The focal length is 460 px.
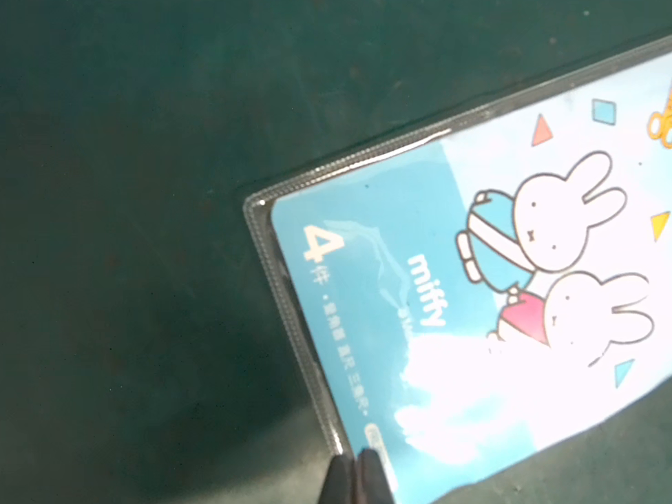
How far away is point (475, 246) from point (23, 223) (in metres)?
0.099

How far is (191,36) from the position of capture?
96 millimetres

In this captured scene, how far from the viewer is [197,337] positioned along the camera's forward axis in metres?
0.107

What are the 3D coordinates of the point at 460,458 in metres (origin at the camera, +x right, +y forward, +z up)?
(0.032, 0.120, -0.049)

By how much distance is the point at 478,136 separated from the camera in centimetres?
11.1

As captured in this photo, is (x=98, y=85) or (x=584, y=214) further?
(x=584, y=214)

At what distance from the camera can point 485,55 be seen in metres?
0.111

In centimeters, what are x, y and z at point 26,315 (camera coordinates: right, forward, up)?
(-6.4, 9.9, -1.2)

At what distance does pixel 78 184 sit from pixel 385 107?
0.068 meters

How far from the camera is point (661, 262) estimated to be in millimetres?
121

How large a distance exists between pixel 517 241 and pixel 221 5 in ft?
0.280

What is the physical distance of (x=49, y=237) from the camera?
0.097 meters

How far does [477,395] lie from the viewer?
0.117 metres

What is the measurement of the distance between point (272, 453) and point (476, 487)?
5.8 centimetres

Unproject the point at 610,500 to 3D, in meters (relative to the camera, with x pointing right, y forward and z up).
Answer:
(0.084, 0.142, -0.070)

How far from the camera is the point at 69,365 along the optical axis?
0.102 m

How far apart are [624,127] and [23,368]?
0.495 feet

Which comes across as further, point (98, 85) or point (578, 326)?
point (578, 326)

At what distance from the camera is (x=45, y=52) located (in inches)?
3.60
